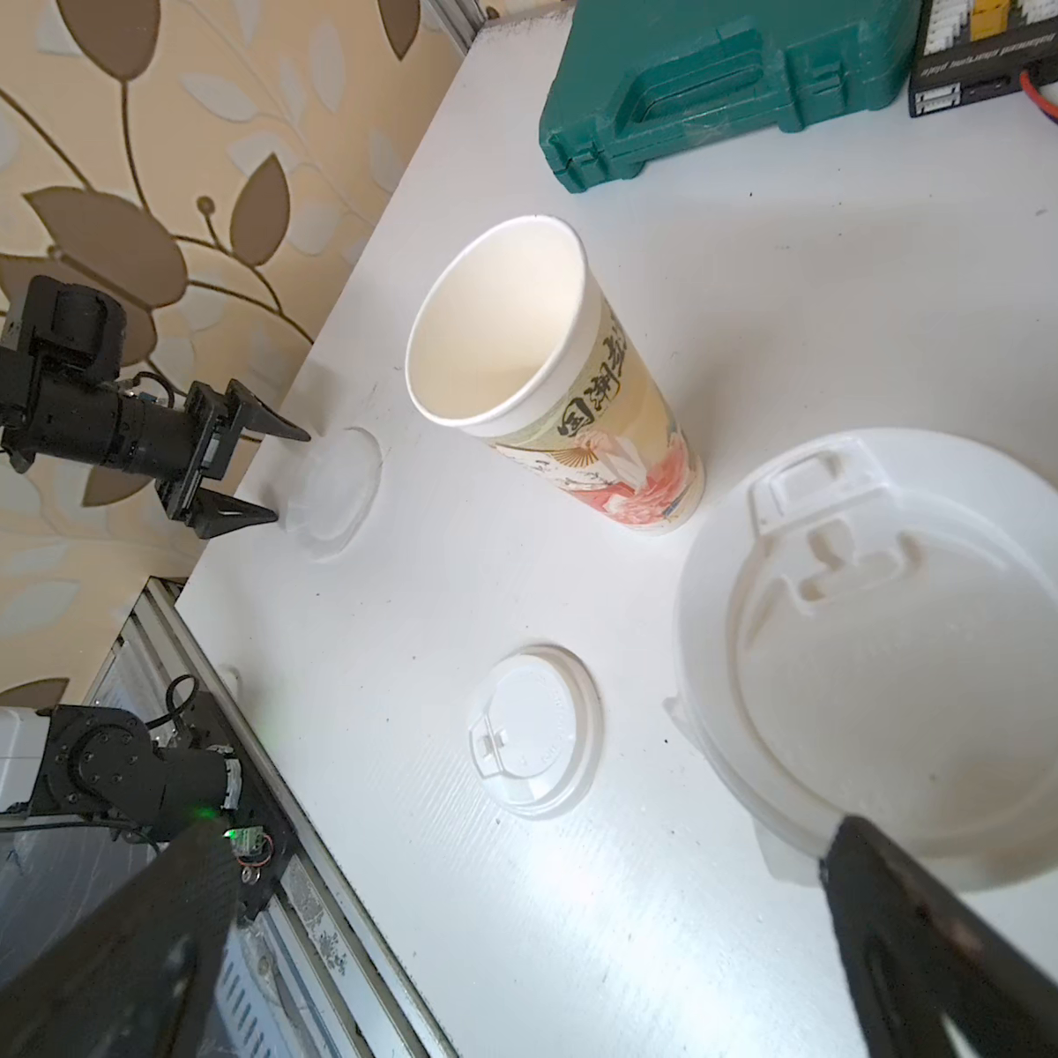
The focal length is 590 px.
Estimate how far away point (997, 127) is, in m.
0.316
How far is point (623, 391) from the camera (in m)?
0.246
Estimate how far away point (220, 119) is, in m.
0.607
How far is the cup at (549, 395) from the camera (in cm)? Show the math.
Real size ≈ 7.4 cm
Edge pixels: (475, 436), (635, 349)
Size in pixels = √((635 − 475)² + (436 − 349)²) = 182 px
Distance from the camera = focal length × real size ÷ size in pixels = 590 × 7.4 ÷ 182 = 24.0 cm
